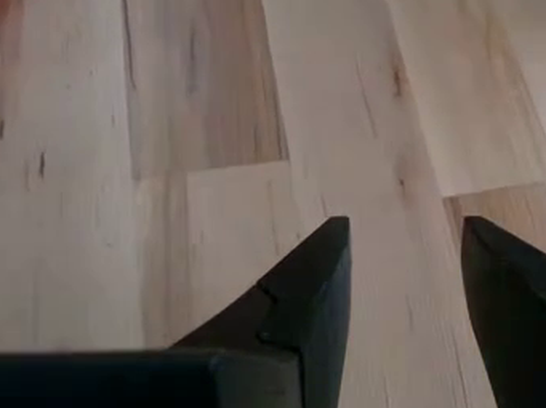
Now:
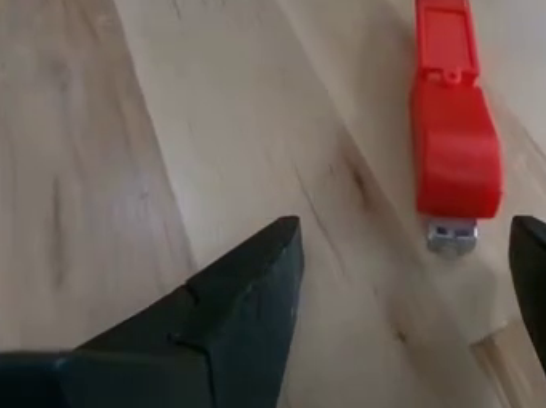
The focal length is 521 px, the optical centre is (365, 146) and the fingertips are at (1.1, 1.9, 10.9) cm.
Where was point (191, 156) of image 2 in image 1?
[286, 33]
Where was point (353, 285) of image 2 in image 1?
[377, 141]
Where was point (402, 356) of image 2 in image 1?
[400, 193]
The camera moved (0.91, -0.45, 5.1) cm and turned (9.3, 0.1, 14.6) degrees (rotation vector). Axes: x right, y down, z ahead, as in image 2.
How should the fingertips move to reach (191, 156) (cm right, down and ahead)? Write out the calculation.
Match in image 1: (286, 33)
Lens distortion: small
Corrected for the turn = (286, 33) rotated by (-9.3, -0.1, -14.6) degrees = (272, 141)
Disparity in x = 272 - 191 = 81 px
Pixels from centre = 272 - 365 = -93 px
Depth = (focal length · move right - pixels from centre · move ahead) / disparity = (521 · 0.91 - (-93) · 5.1) / 81 = (474.11 - (-474.3)) / 81 = 948.41 / 81 = 11.7 cm
Right of the camera = (x - centre x) · depth / focal length = (191 - 365) · 11.7 / 521 = -3.9 cm
Down from the camera = (y - centre y) · depth / focal length = (156 - 146) · 11.7 / 521 = 0.2 cm
From the fingertips = (right, down, depth) - fingertips = (-3.9, 0.2, 11.7) - (1.1, 1.9, 10.9) = (-5.0, -1.7, 0.8) cm
Is that point where the fingertips would close? maybe
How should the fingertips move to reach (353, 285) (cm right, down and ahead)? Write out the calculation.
Match in image 1: (377, 141)
Lens distortion: small
Corrected for the turn = (377, 141) rotated by (-9.3, -0.1, -14.6) degrees = (385, 222)
Disparity in y = 222 - 285 = -63 px
Pixels from centre = 222 - 146 = 76 px
Depth = (focal length · move down - pixels from centre · move ahead) / disparity = (521 · (-0.45) - 76 · 5.1) / (-63) = (-234.45 - 387.6) / (-63) = -622.05 / (-63) = 9.9 cm
Right of the camera = (x - centre x) · depth / focal length = (353 - 365) · 9.9 / 521 = -0.2 cm
Down from the camera = (y - centre y) · depth / focal length = (285 - 146) · 9.9 / 521 = 2.6 cm
From the fingertips = (right, down, depth) - fingertips = (-0.2, 2.6, 9.9) - (1.1, 1.9, 10.9) = (-1.3, 0.7, -1.0) cm
Is that point where the fingertips would close? yes
